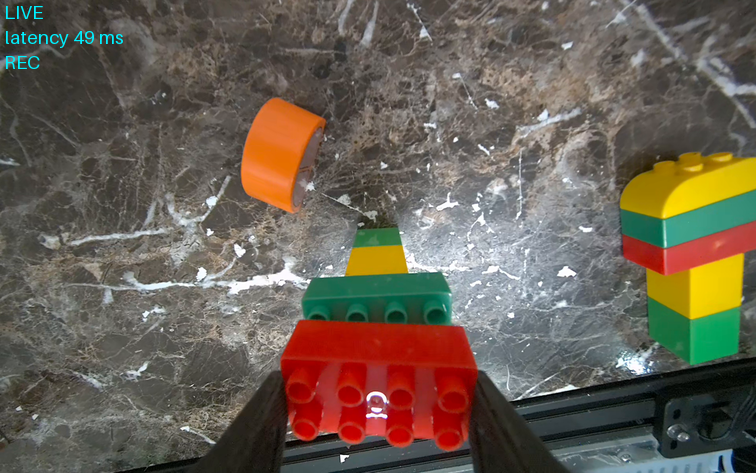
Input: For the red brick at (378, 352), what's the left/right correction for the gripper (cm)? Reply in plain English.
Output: The side offset from the fingertips to the red brick at (378, 352) works out to 0.1 cm right.
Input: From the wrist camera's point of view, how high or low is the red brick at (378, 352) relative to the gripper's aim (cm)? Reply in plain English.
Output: The gripper-frame vertical offset from the gripper line to the red brick at (378, 352) comes out to 1.7 cm up.
